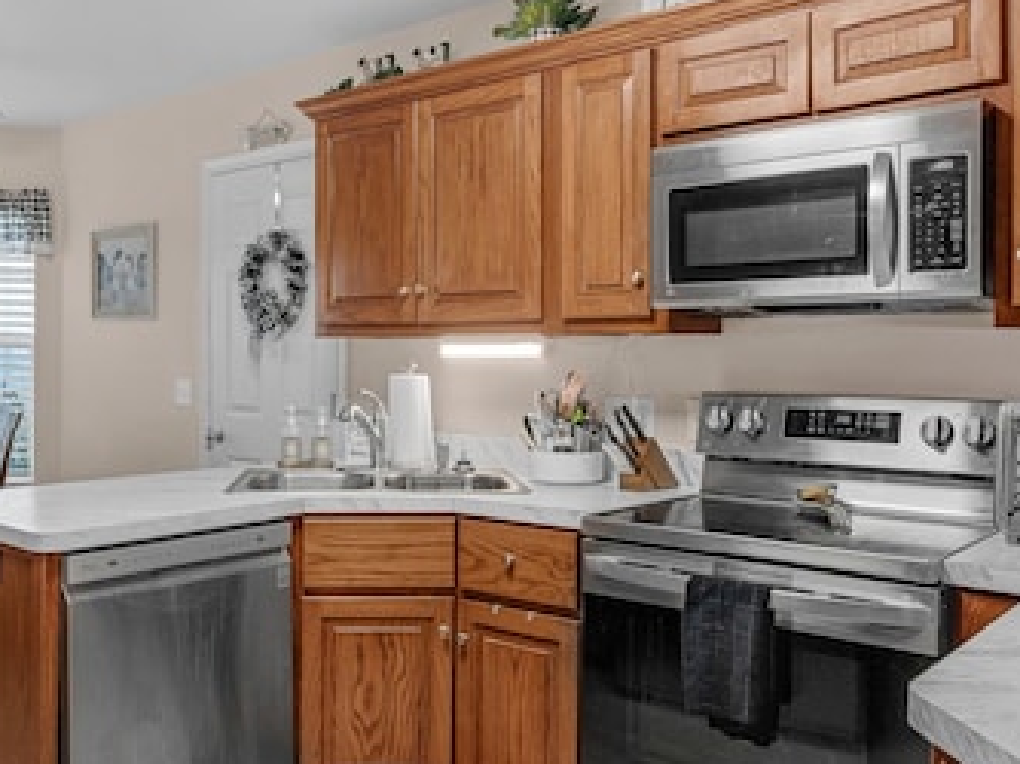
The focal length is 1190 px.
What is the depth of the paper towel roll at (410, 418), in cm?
368.8
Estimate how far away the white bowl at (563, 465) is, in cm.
331.4
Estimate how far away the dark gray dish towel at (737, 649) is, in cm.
233.4
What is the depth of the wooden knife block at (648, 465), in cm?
319.4
